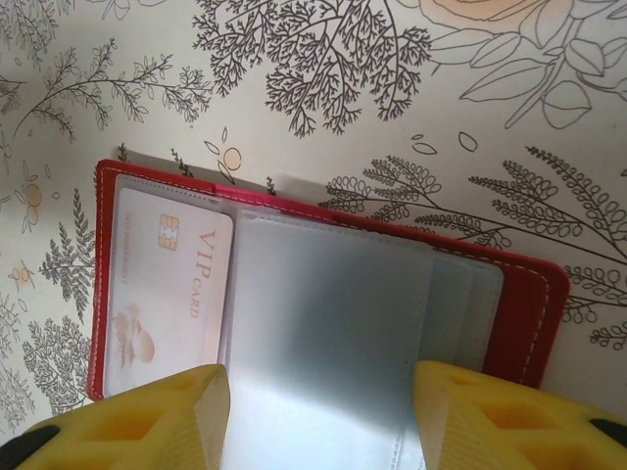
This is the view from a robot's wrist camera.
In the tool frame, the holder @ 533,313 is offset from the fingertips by 4.8 centimetres to the right, 1.9 centimetres up and 0.1 centimetres forward.
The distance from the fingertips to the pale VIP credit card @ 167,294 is 6.9 centimetres.
